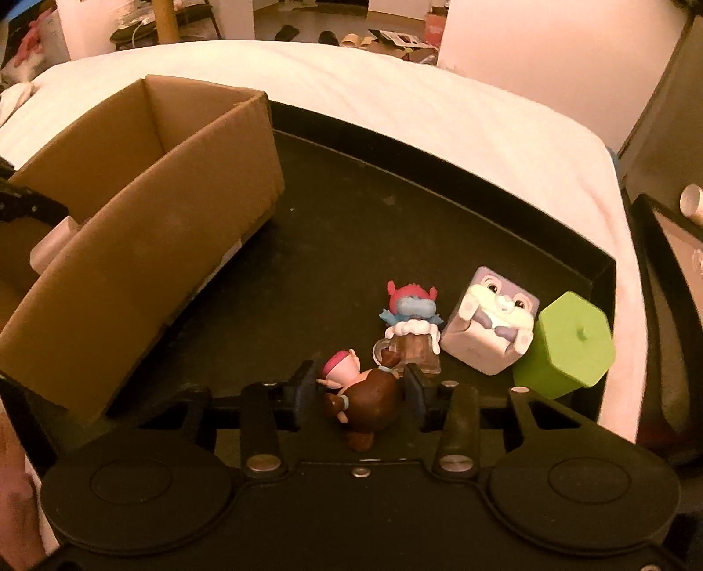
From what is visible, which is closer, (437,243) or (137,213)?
(137,213)

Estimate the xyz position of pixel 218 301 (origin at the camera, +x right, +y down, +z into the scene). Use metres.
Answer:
(-0.094, 0.008, 0.203)

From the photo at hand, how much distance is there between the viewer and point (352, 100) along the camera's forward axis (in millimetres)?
342

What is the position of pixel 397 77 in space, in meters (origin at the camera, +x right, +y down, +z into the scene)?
(0.052, -0.297, 0.385)

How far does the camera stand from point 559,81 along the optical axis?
96.3cm

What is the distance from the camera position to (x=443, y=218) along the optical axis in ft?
0.822

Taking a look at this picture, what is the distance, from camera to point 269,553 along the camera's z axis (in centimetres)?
3.5

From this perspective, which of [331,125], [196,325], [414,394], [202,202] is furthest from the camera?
[331,125]

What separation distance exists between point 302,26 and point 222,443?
252.1 cm

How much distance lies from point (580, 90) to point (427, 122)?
1224mm

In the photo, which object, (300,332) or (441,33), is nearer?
(300,332)

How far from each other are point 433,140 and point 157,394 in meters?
0.327

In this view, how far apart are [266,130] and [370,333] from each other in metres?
0.137

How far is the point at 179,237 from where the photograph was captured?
5.77 inches

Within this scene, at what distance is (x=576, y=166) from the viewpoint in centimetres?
30.7

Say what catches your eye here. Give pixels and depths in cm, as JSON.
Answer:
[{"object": "black tray", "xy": [483, 229], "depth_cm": 24.8}]

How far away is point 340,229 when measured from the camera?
239 mm

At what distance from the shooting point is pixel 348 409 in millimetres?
141
